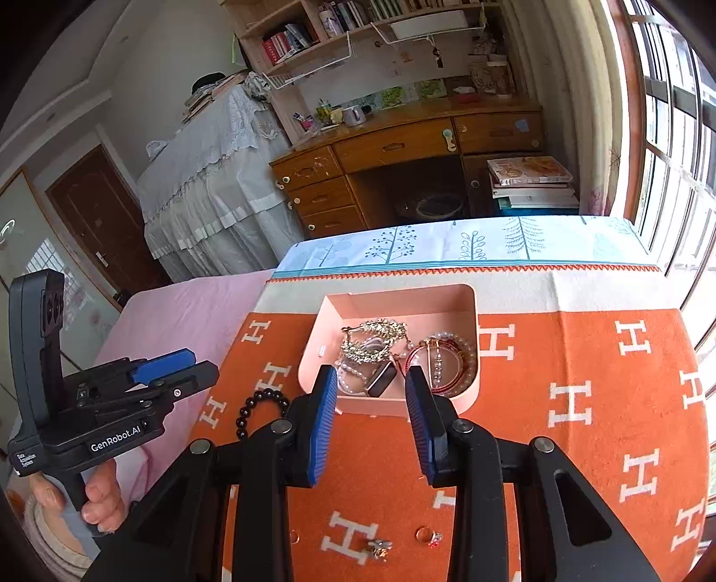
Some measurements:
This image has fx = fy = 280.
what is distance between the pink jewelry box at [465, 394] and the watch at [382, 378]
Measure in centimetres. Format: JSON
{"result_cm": 9.2}

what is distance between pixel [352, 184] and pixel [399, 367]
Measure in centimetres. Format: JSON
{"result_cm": 106.7}

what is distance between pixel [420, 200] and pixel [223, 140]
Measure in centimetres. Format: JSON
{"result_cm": 110.9}

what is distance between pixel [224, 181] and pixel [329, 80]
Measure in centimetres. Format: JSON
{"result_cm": 82.1}

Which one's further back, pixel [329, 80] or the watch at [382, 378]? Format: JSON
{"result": "pixel [329, 80]"}

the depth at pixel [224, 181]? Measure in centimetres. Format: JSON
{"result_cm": 116.0}

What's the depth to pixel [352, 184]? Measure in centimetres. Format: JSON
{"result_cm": 114.5}

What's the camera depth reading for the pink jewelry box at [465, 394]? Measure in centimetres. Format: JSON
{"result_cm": 20.3}

